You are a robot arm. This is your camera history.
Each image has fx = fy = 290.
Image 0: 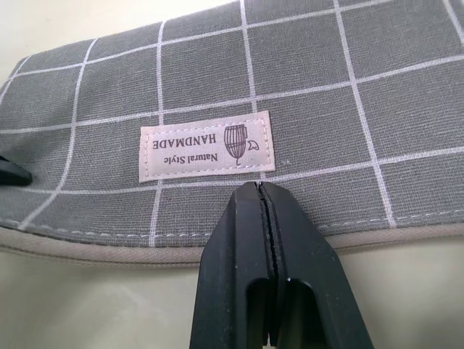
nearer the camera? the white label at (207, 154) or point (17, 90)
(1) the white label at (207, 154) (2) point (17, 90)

(1) the white label at (207, 154)

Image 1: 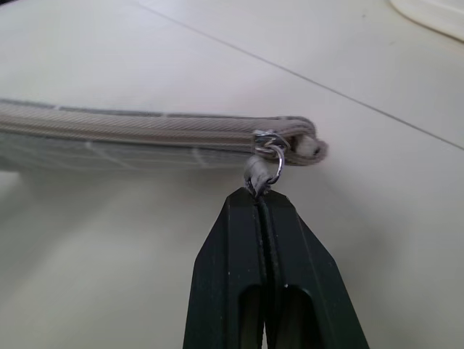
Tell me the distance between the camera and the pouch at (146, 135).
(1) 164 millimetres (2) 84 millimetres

(2) 84 millimetres

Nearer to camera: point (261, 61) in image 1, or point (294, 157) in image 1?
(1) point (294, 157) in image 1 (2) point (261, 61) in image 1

(1) point (294, 157) in image 1

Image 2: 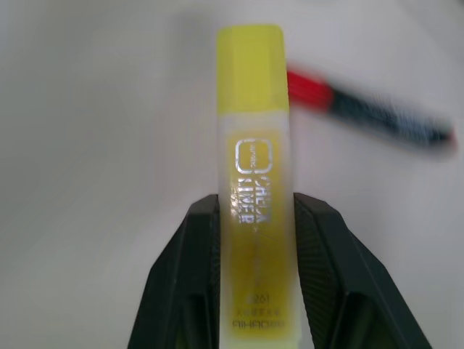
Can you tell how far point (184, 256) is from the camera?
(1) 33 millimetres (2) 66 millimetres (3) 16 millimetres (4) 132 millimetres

(2) 66 millimetres

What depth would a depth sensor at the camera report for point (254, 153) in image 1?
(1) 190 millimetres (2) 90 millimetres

(2) 90 millimetres

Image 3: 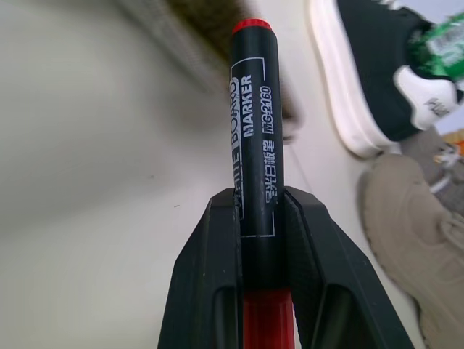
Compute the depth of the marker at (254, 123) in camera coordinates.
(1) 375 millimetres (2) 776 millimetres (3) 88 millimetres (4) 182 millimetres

(3) 88 millimetres

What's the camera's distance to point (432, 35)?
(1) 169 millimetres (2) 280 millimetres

(2) 280 millimetres

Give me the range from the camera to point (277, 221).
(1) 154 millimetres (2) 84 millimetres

(2) 84 millimetres

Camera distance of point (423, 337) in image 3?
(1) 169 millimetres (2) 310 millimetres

(2) 310 millimetres

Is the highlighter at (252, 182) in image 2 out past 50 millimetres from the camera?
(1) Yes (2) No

(1) Yes

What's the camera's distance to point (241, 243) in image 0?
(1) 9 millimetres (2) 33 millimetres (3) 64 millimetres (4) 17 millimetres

(3) 64 millimetres

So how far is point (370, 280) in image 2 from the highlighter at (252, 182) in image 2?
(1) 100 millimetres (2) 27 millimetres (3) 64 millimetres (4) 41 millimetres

(4) 41 millimetres

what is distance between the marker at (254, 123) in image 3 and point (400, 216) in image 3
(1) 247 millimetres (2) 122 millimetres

(1) 247 millimetres

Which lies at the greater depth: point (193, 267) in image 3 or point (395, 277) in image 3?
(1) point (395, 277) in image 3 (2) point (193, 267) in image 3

(1) point (395, 277) in image 3

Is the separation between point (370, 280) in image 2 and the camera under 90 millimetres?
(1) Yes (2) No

(1) Yes

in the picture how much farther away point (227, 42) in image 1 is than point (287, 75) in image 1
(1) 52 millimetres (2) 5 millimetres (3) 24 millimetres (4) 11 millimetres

(1) 52 millimetres

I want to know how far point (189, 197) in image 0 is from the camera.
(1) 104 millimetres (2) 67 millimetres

(1) 104 millimetres

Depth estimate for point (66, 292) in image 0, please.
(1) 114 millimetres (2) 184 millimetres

(1) 114 millimetres

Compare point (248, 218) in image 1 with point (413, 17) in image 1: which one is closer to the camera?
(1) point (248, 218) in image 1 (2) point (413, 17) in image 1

(1) point (248, 218) in image 1

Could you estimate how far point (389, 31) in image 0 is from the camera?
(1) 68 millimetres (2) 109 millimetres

(2) 109 millimetres

